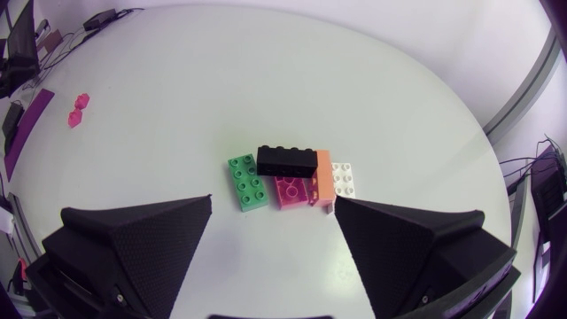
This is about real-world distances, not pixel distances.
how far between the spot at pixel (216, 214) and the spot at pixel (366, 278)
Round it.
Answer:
19 cm
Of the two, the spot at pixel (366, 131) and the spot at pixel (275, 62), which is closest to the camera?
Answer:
The spot at pixel (366, 131)
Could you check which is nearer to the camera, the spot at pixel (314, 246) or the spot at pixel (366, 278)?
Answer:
The spot at pixel (366, 278)
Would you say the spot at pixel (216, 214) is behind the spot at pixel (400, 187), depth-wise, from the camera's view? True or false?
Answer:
False
